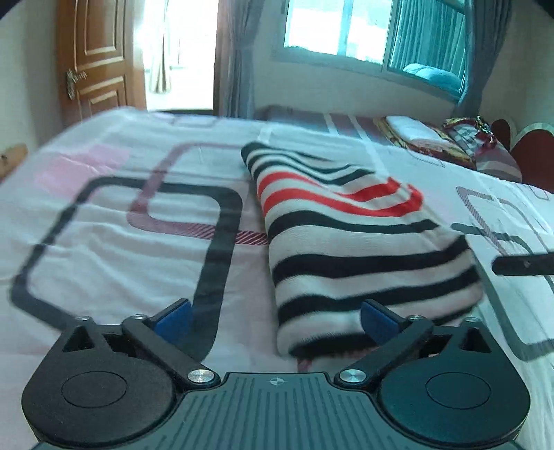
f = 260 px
The point at (185, 70) is at a depth of 109.4 inches.
The point at (469, 177) is at a depth of 20.9 inches.
The point at (435, 127) is at a depth of 60.0 inches.
The point at (458, 189) is at a depth of 18.2 inches.
